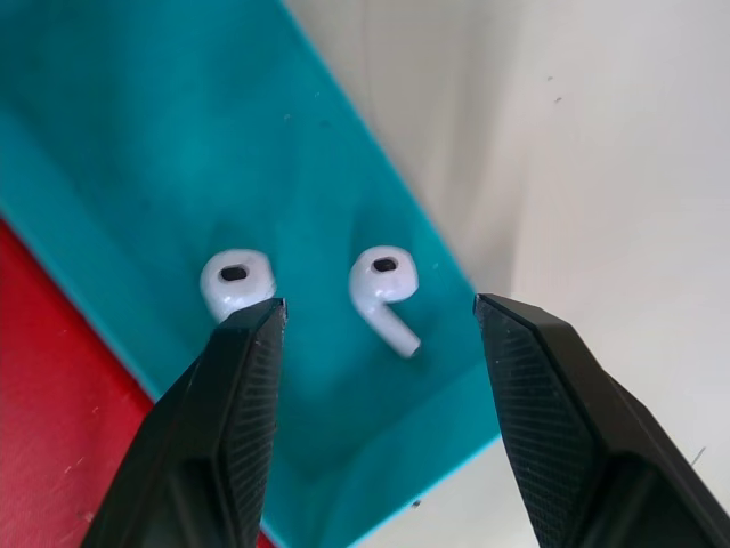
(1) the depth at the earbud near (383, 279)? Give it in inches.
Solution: Somewhere near 5 inches.
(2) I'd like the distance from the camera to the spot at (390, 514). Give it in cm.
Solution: It's 12 centimeters away.
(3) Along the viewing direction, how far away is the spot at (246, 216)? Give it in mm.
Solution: Close to 138 millimeters.
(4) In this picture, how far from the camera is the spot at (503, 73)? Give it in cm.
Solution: Estimated at 15 centimeters.
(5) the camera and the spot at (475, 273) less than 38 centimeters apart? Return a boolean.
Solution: True
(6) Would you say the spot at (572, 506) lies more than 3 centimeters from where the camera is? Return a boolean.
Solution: True
